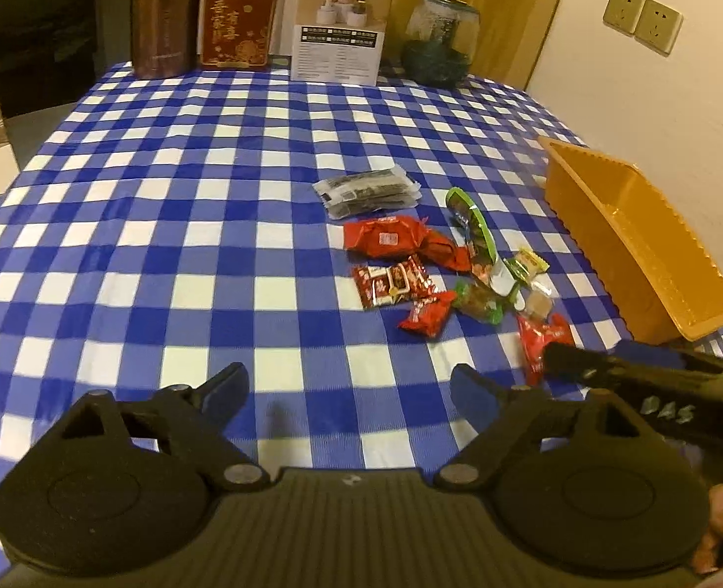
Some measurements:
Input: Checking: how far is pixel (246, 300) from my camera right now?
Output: Close to 23.3 cm.
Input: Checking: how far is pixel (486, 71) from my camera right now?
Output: Close to 66.4 cm.
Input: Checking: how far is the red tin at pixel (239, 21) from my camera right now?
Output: Close to 41.4 cm.
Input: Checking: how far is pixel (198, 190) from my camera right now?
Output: Close to 29.0 cm.
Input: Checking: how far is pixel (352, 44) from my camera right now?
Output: Close to 45.2 cm.
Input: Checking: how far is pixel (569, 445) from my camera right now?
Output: Close to 6.4 cm.
